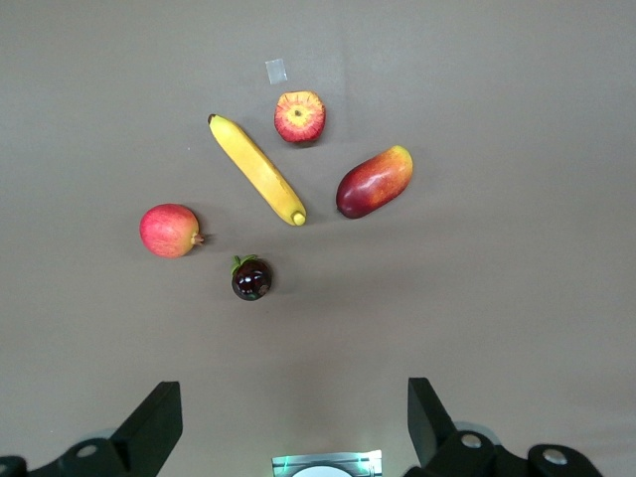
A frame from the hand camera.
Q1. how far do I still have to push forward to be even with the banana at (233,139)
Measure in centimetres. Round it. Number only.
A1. 37

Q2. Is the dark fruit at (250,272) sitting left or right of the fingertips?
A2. left

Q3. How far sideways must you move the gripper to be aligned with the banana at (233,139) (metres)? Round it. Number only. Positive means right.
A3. -0.11

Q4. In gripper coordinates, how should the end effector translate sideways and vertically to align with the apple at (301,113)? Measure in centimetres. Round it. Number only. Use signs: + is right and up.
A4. (-1, 20)

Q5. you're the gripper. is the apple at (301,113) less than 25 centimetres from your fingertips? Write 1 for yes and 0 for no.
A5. 0

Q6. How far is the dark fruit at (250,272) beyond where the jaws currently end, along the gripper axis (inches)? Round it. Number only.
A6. 15

